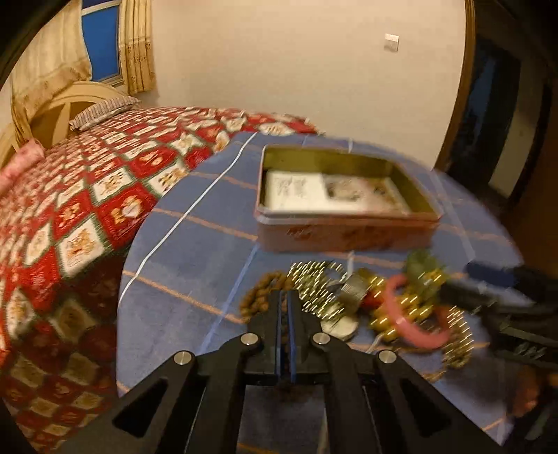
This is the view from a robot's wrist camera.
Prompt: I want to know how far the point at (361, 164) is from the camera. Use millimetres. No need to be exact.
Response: 294

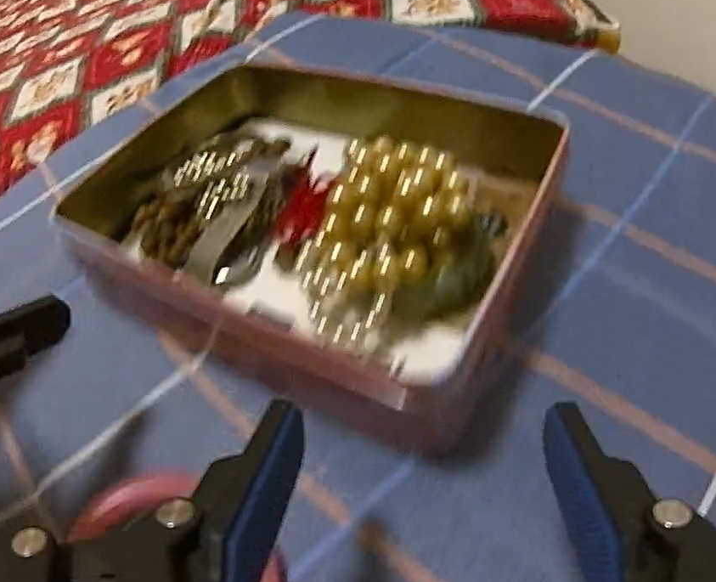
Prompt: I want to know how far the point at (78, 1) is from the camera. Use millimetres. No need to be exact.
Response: 710

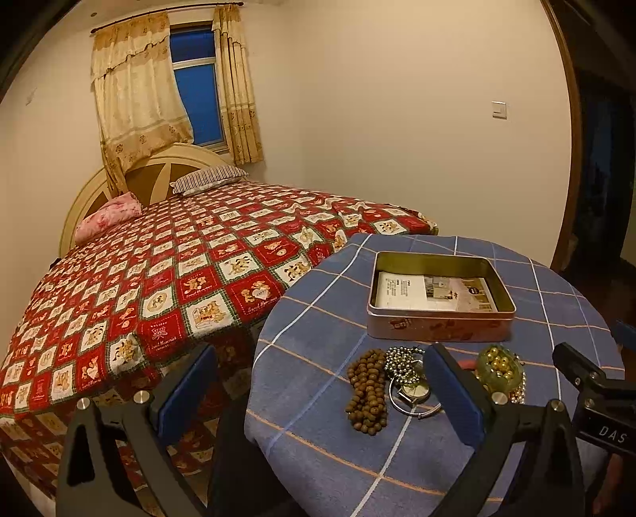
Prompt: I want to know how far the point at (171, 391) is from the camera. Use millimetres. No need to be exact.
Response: 68

